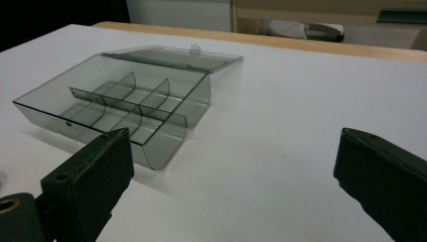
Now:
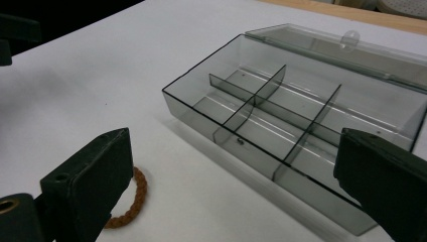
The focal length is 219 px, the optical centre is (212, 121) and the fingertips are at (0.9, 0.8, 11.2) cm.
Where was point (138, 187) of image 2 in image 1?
out of view
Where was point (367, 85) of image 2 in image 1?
[179, 75]
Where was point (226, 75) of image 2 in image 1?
[91, 88]
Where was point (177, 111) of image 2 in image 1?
[39, 120]
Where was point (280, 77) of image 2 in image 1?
[131, 82]
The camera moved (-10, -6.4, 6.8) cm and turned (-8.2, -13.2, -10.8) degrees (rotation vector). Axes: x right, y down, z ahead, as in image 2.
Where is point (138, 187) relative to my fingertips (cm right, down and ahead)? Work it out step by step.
Same point in image 1: out of view, so can't triangulate
Estimated depth ≈ 18.5 cm
Right of the camera = (x - centre x) * depth / focal length = (138 - 212) * 18.5 / 219 = -6.3 cm
Down from the camera = (y - centre y) * depth / focal length = (187 - 121) * 18.5 / 219 = 5.6 cm
From the fingertips = (right, down, depth) - fingertips = (-6.3, 5.6, 18.5) - (0.9, 0.8, 11.2) = (-7.2, 4.8, 7.3) cm
Between the fingers? no
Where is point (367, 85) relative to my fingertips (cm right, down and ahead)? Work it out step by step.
Same point in image 1: (179, 75)
Lens distortion: small
Without the rotation = (179, 75) rotated by (8.2, 13.2, 10.8) degrees = (242, 40)
Parallax in x = 242 - 367 = -125 px
Pixels from centre = 242 - 212 = 30 px
Depth = (focal length * move right - pixels from centre * move ahead) / parallax = (219 * (-10) - 30 * 6.8) / (-125) = (-2190 - 204) / (-125) = -2394 / (-125) = 19.2 cm
Right of the camera = (x - centre x) * depth / focal length = (367 - 212) * 19.2 / 219 = 13.6 cm
Down from the camera = (y - centre y) * depth / focal length = (85 - 121) * 19.2 / 219 = -3.2 cm
From the fingertips = (right, down, depth) - fingertips = (13.6, -3.2, 19.2) - (0.9, 0.8, 11.2) = (12.7, -4.0, 8.0) cm
Between the fingers? no
